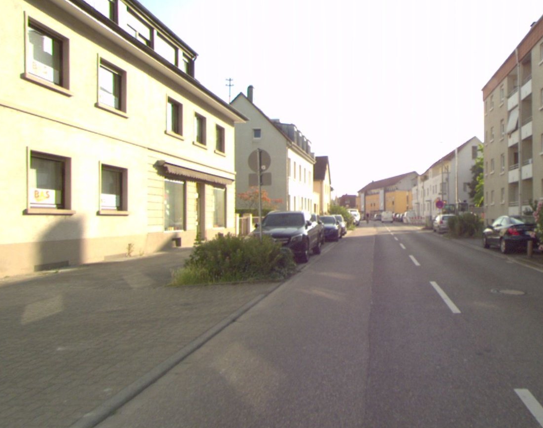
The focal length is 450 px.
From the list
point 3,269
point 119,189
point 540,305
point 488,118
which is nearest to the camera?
point 540,305

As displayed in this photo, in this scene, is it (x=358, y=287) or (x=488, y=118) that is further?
(x=488, y=118)

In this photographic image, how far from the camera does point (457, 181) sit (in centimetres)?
6475

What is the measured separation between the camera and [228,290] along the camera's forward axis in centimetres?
999

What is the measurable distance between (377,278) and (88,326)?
6.32m

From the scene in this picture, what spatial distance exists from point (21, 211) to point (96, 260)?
3048mm

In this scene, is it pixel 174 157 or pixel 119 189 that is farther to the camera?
pixel 174 157

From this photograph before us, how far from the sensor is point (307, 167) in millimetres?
49471

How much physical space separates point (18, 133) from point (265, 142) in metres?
29.6

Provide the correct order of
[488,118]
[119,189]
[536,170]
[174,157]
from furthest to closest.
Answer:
[488,118]
[536,170]
[174,157]
[119,189]

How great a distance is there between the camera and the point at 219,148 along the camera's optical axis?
25.1 meters

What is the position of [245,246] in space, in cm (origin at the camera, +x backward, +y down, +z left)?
(-1156, 81, 48)

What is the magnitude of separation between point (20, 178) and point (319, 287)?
731 cm

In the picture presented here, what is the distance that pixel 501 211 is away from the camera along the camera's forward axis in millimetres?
32899

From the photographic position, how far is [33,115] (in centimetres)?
1241

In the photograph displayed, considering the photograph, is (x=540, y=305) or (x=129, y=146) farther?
(x=129, y=146)

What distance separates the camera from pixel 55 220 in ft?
42.6

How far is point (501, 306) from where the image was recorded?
732 cm

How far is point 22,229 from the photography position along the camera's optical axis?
472 inches

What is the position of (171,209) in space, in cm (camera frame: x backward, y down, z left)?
(-2035, -17, 383)

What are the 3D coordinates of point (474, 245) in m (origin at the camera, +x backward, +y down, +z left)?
(-21.40, 1.62, -10.55)

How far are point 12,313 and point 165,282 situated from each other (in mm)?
3241

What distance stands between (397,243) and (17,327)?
18.6 m
